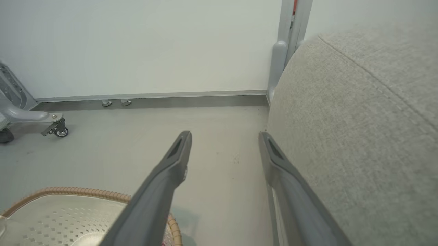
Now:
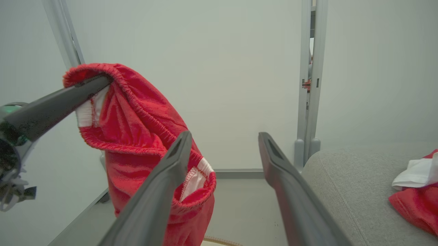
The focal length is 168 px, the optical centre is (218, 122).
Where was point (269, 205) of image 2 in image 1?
[229, 136]
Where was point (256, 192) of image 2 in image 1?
[213, 121]
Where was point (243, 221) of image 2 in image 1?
[191, 158]
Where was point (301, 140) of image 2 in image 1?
[284, 43]
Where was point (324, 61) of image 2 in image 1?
out of view
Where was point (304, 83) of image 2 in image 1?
out of view
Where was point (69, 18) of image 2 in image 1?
out of view
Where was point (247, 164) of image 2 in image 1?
[203, 83]
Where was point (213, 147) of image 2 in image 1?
[149, 57]
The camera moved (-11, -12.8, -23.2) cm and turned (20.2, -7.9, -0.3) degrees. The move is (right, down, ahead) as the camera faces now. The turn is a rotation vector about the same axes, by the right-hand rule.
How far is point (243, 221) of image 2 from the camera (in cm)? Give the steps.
In image 1: (191, 158)
Lens distortion: small
With the camera's turn undone = (191, 158) rotated by (-20.2, 7.9, 0.3) degrees = (212, 227)
Shift in x = 212 - 243 = -31 px
Pixels from centre = 212 - 218 = -6 px
Depth = (focal length · move right - pixels from centre · move ahead) / shift = (168 · (-11) - (-6) · (-23.2)) / (-31) = (-1848 - 139.2) / (-31) = -1987.2 / (-31) = 64.1 cm
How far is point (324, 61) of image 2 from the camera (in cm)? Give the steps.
In image 1: out of view, so can't triangulate
Depth by eye ≈ 59.8 cm
